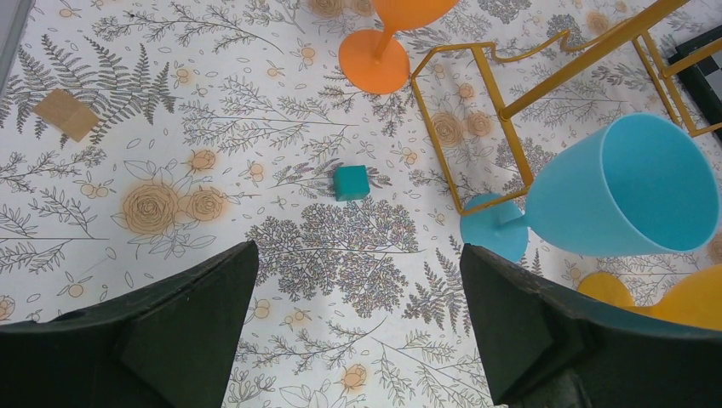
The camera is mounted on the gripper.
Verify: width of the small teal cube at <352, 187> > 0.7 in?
yes
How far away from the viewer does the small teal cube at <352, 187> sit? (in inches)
around 12.2 in
